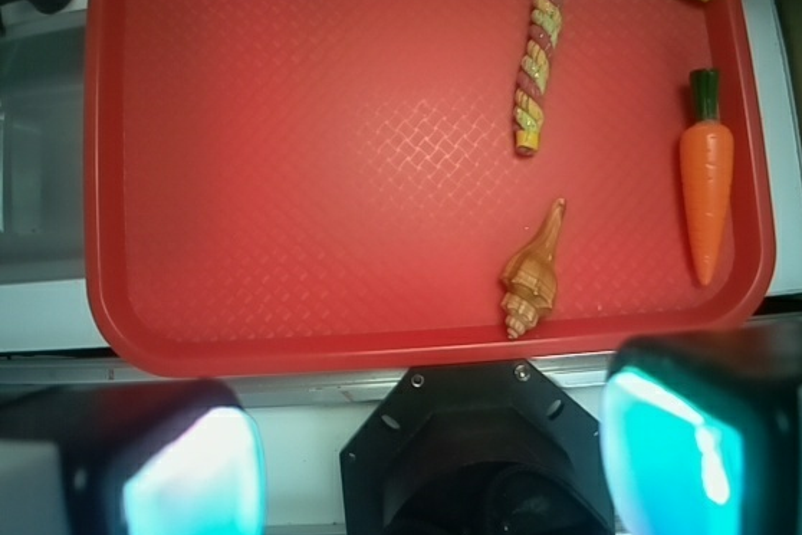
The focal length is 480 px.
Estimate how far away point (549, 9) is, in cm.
28.4
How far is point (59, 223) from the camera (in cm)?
30.9
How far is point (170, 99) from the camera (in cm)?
29.9
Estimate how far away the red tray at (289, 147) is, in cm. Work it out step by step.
Physical span ≈ 42.0 cm
Opposite edges: (83, 140), (755, 103)
Span in the image = √((755 - 83)² + (140 - 103)²) = 673 px
Depth = focal length · physical span / span in the image = 480 · 42.0 / 673 = 30.0 cm
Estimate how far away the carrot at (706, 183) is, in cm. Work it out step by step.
Physical span ≈ 13.3 cm
Opposite edges: (706, 69), (706, 285)
Span in the image = 285 - 69 = 216 px
Depth = focal length · physical span / span in the image = 480 · 13.3 / 216 = 29.6 cm
